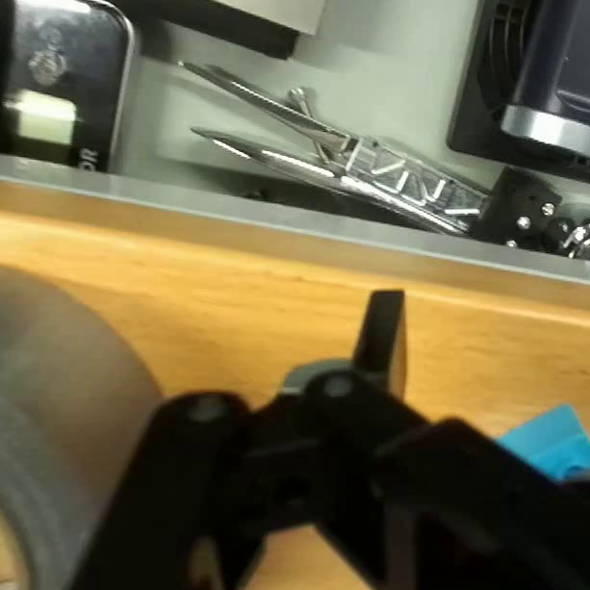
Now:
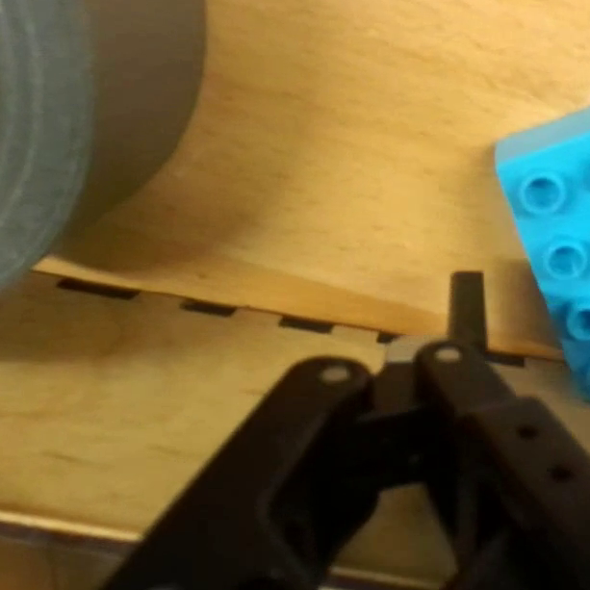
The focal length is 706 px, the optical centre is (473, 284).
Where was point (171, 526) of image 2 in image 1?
on the gripper
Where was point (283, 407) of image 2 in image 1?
on the gripper
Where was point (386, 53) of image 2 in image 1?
hidden
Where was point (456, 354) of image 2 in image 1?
on the gripper
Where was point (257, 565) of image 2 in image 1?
on the gripper
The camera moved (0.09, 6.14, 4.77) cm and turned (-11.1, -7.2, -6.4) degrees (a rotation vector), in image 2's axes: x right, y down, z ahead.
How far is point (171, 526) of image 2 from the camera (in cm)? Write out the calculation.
In image 1: it moves with the camera, so can't triangulate
Depth by eye ≈ 8.2 cm
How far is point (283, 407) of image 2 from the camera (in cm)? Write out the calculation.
In image 1: it moves with the camera, so can't triangulate
Depth by eye ≈ 10.6 cm
